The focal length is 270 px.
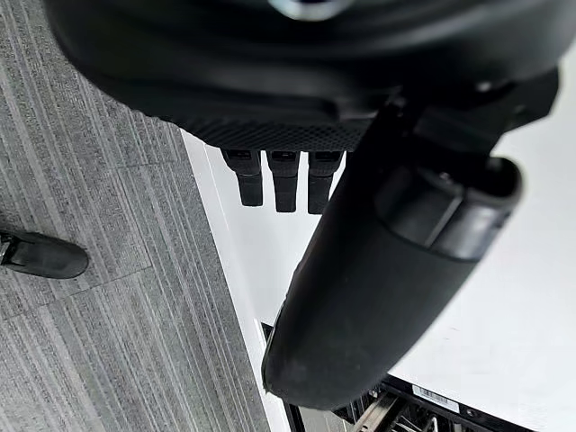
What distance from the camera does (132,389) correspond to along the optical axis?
58.8 cm

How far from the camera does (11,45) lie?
45.1cm

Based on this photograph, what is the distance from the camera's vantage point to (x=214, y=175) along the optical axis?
0.606 meters

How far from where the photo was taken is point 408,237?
0.137 ft

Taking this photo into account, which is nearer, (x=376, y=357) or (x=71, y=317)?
(x=376, y=357)

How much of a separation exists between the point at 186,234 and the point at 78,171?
0.243 meters

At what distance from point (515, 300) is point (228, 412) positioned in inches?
30.14

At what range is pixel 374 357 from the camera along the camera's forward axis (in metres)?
0.056

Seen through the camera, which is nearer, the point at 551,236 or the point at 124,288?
the point at 551,236

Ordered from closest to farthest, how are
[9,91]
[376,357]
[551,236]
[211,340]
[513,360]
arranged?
[376,357], [551,236], [513,360], [9,91], [211,340]

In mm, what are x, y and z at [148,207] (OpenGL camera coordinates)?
(-347, 49, -611)

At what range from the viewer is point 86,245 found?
0.538 m

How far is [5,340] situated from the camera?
456 mm

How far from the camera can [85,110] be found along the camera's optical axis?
0.537 m

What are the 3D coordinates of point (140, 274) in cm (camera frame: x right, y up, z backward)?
(-35.8, -10.2, -60.1)

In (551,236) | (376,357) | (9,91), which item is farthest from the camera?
(9,91)

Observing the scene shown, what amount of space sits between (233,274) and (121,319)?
25.1 cm

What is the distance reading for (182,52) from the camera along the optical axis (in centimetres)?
4.2

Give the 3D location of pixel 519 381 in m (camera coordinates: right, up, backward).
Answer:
(0.221, -0.154, -0.271)

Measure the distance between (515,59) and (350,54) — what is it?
2.5 centimetres

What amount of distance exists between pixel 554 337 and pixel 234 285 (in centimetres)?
61.9

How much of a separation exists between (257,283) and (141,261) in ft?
0.864

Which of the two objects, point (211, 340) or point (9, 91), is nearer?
point (9, 91)
